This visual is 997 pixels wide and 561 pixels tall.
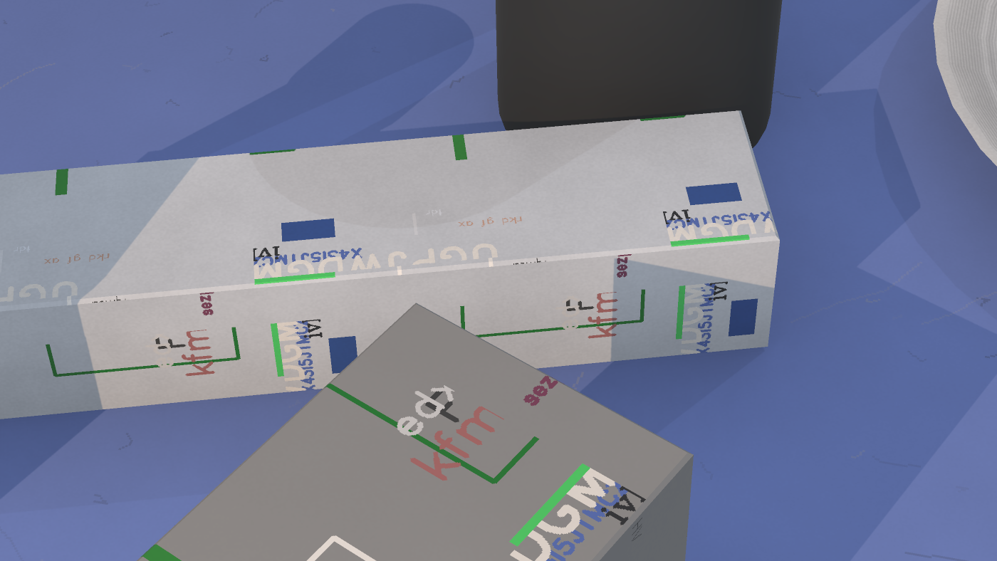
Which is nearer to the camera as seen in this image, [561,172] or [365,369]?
[365,369]

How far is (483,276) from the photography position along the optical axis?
452 millimetres

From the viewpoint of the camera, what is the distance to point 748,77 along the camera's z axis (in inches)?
19.97

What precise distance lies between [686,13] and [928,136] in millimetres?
89

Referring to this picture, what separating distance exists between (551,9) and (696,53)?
37mm

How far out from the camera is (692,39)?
1.595 ft

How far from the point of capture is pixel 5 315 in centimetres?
44.4

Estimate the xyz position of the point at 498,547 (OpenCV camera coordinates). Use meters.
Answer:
(0.000, 0.046, 0.351)

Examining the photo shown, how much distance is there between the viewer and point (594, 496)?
35.9 cm

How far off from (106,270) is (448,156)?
8.3cm

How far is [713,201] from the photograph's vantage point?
18.20 inches

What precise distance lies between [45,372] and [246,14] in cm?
15.3

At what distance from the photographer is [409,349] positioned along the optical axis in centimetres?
38.4

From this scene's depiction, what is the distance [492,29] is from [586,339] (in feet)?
0.423

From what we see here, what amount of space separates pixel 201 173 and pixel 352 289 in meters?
0.050

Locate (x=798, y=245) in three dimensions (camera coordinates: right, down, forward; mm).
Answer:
(74, -9, 504)

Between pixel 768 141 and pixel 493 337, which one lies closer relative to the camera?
pixel 493 337

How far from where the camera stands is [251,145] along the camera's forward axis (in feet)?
1.751

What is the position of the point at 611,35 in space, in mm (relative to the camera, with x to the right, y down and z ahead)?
(27, -58, 484)

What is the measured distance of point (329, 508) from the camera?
358mm

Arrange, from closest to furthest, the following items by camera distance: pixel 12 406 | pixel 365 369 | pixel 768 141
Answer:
1. pixel 365 369
2. pixel 12 406
3. pixel 768 141

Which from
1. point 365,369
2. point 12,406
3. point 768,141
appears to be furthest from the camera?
point 768,141
